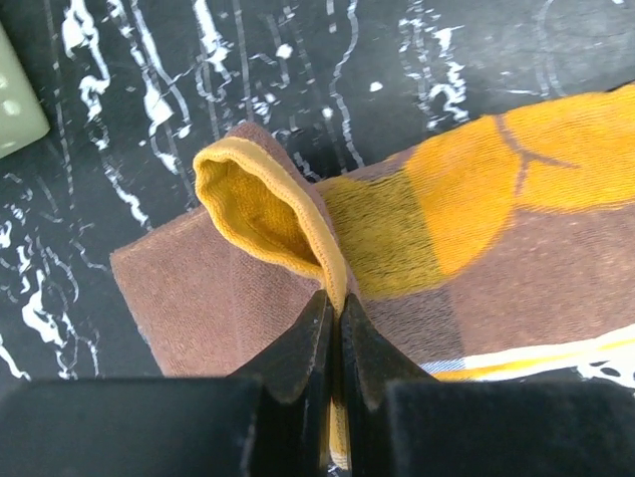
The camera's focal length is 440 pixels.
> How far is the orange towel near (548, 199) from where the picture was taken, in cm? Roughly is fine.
Approximately 19cm.
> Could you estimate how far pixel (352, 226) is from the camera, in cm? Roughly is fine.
Somewhere near 21cm.
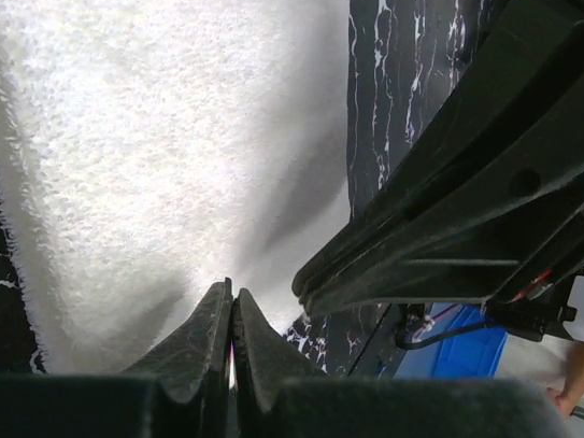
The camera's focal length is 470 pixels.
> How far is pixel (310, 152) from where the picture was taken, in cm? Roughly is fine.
Approximately 22cm.
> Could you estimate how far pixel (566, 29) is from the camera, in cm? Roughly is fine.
Somewhere near 14cm.
